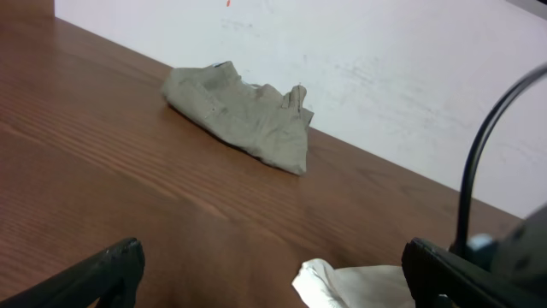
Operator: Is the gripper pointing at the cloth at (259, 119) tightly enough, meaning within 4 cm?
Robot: no
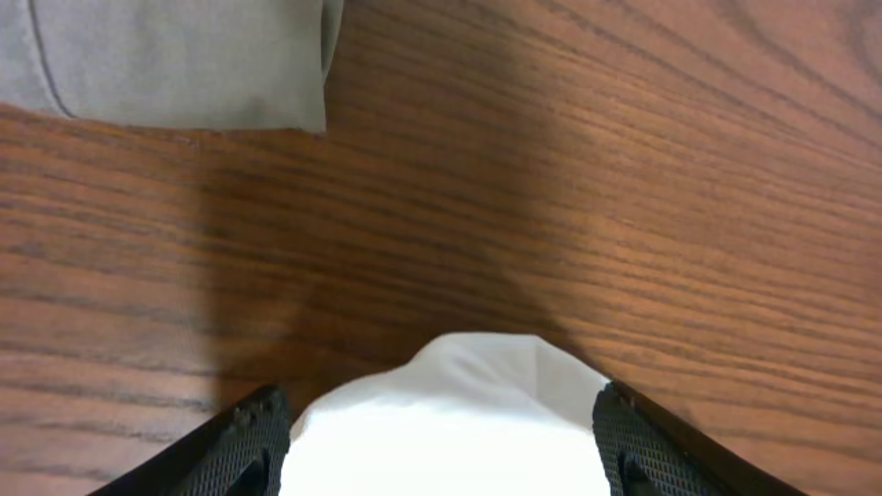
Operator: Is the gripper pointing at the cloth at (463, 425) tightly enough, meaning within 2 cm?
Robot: no
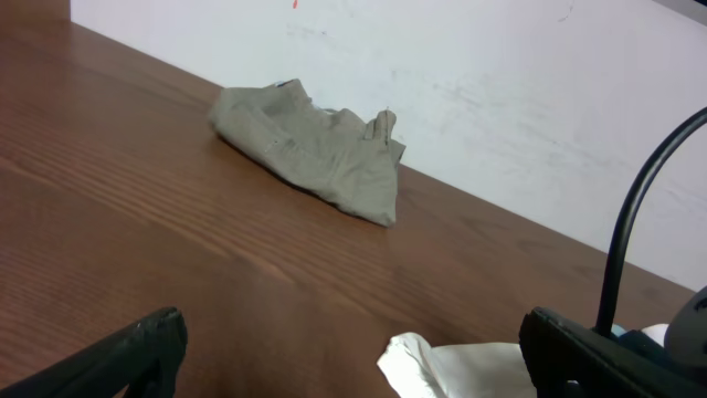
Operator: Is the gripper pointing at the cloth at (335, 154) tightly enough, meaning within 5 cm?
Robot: no
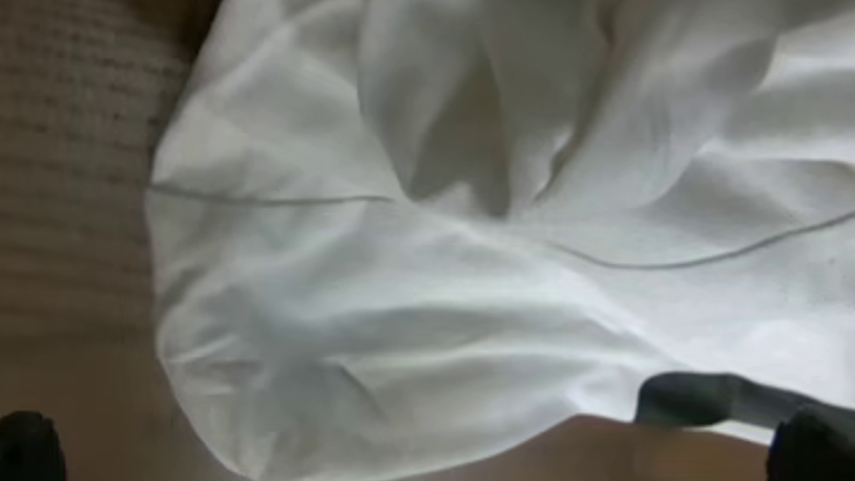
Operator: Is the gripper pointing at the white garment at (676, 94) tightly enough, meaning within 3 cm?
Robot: no
